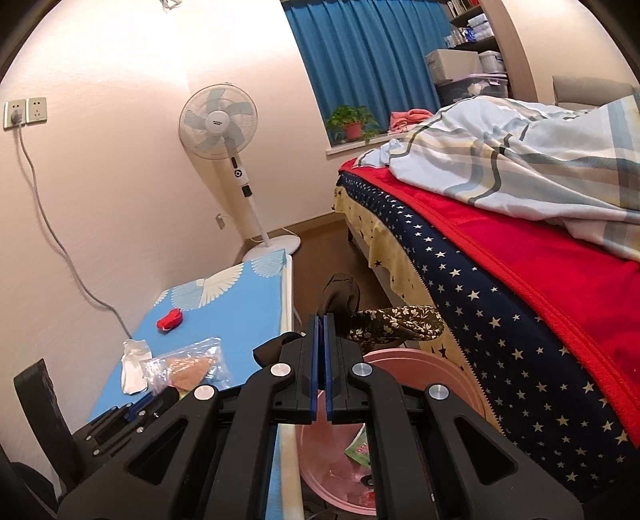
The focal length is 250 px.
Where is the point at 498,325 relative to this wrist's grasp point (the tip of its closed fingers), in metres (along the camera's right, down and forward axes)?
(0.165, 0.021, 0.050)

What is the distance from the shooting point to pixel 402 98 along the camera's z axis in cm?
183.3

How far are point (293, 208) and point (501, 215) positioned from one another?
1.488 meters

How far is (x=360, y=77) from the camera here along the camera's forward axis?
1785 mm

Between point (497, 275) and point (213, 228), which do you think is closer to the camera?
point (497, 275)

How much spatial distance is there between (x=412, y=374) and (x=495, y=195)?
1.000ft

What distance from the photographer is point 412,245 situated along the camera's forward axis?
341mm

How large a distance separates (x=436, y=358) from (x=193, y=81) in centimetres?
191.6

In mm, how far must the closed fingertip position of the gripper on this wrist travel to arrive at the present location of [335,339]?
30

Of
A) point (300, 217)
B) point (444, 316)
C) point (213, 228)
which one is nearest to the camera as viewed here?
point (444, 316)

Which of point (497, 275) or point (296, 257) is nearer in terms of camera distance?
point (497, 275)

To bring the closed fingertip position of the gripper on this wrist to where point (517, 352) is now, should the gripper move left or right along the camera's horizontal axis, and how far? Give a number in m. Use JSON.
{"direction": "right", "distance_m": 0.171}

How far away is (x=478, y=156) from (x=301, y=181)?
1.361 metres

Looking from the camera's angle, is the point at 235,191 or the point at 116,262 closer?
the point at 116,262

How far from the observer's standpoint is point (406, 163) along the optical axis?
0.529m

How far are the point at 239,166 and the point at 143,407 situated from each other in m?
1.375

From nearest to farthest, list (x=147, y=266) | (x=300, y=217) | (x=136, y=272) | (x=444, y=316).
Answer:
(x=444, y=316) < (x=136, y=272) < (x=147, y=266) < (x=300, y=217)

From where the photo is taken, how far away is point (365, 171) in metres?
0.753

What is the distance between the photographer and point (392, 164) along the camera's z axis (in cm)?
54.0

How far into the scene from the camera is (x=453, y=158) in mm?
410

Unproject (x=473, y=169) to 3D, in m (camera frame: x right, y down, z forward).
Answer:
(0.274, -0.168, 0.356)

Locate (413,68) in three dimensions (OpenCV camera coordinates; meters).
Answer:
(0.911, -1.887, 1.700)

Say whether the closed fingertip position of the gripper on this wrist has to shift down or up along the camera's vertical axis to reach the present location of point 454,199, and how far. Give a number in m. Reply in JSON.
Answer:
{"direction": "up", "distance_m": 0.142}

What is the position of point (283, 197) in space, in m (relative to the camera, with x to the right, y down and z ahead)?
(-0.244, -0.441, 1.613)

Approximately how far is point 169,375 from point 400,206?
434mm

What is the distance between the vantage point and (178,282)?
32.71 inches

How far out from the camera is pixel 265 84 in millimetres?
1255
